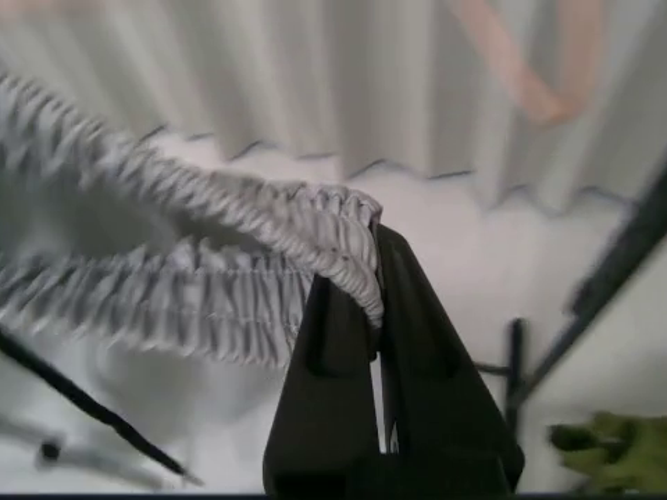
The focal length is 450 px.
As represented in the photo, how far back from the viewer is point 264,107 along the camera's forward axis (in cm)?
136.5

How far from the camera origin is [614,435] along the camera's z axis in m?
0.473

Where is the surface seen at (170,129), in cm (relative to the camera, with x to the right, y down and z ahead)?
(-58.5, -43.1, 160.0)

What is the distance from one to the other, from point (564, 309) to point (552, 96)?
48.4cm

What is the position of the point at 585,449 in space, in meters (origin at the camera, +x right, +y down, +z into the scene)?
(0.295, 0.233, 0.529)

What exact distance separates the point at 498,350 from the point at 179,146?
1199 mm

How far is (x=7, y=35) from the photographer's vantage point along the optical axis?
135.0 centimetres

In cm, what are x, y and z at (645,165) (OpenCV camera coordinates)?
(73.4, -19.8, 106.6)

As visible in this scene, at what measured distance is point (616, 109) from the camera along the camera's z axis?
93.6cm

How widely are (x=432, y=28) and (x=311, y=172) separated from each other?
1.874 ft

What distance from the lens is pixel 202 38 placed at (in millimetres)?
1170

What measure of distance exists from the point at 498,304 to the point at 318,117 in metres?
0.712

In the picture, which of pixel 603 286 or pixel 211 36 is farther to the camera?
pixel 211 36

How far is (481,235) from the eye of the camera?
1205mm

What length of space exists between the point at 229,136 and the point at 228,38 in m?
0.322

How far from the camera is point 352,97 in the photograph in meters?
1.178

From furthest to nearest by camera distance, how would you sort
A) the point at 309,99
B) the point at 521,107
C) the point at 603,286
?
the point at 309,99 > the point at 521,107 > the point at 603,286

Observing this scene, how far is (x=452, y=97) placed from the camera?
1099 mm

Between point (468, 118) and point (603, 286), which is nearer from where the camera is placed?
point (603, 286)

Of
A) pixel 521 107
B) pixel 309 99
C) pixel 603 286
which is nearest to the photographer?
pixel 603 286

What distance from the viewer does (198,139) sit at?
1559mm

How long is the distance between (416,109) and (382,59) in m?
0.150
